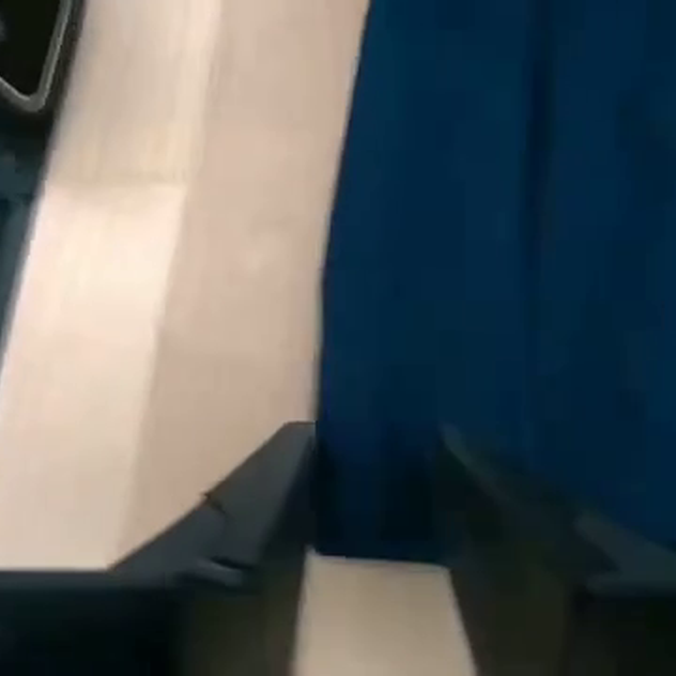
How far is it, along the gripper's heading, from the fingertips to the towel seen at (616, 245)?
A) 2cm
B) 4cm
A) 2cm
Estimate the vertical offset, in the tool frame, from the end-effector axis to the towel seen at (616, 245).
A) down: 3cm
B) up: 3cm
B) up: 3cm
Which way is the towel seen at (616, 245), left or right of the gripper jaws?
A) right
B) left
A) right
